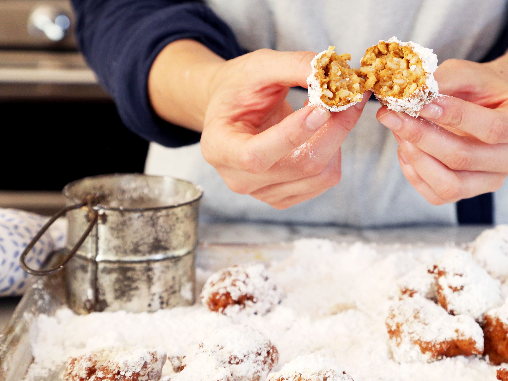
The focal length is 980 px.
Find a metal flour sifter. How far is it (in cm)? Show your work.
Location: (128, 243)
Edge pixels: (28, 272), (197, 212)
Size in pixels = √((197 − 28)² + (272 − 212)²) = 179 px
Real size ≈ 10.5 cm
Depth = focal length × real size / size in pixels = 980 × 10.5 / 179 = 57.5 cm
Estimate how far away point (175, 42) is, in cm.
61.5
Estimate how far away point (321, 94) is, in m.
0.48
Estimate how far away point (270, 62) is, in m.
0.51
